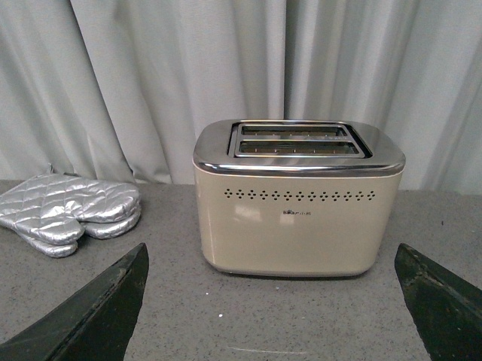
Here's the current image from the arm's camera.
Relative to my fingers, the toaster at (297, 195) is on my right.
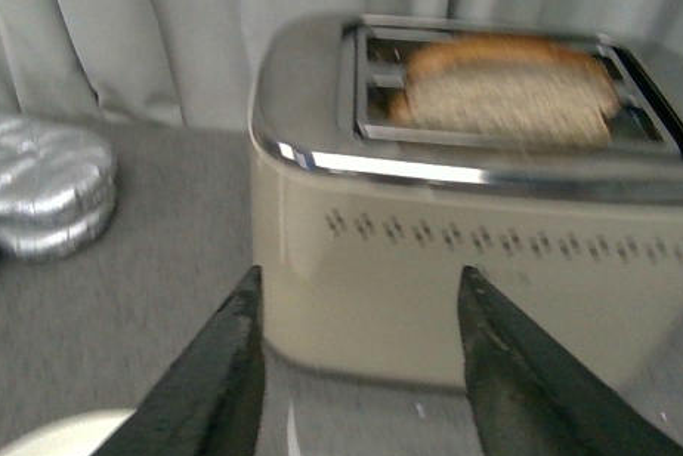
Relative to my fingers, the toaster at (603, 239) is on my right.
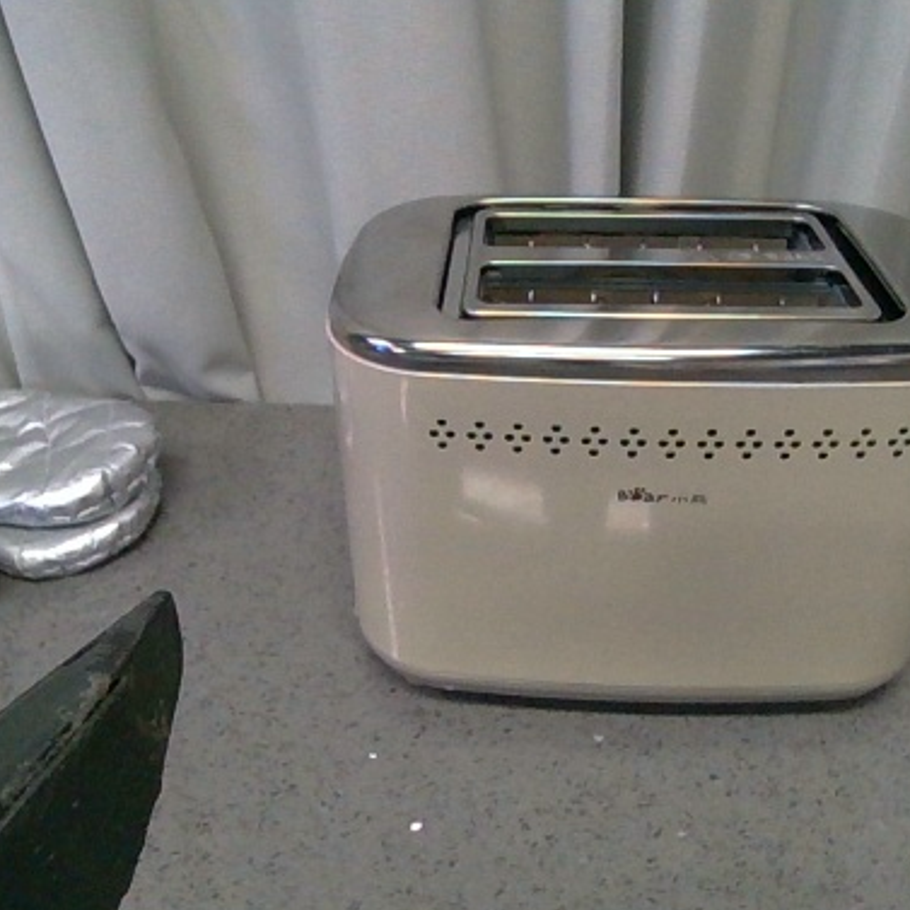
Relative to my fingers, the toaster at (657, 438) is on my right.
